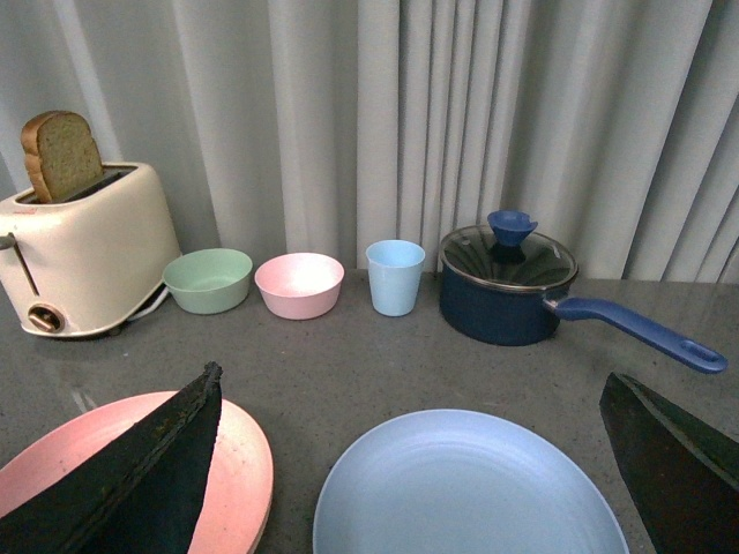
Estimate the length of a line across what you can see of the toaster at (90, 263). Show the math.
Actual span ≈ 15.9 cm
Opposite edges: (69, 198), (112, 330)
Span in the image = sqrt((112 - 69)^2 + (330 - 198)^2) = 139 px
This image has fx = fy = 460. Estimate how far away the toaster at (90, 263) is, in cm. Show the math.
Depth = focal length * actual span / span in the image = 460 * 15.9 / 139 = 52.6 cm
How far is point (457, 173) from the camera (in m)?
0.624
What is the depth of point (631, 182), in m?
0.624
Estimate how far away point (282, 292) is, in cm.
63.8
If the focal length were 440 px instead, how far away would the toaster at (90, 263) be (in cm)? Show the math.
Depth = focal length * actual span / span in the image = 440 * 15.9 / 139 = 50.3 cm
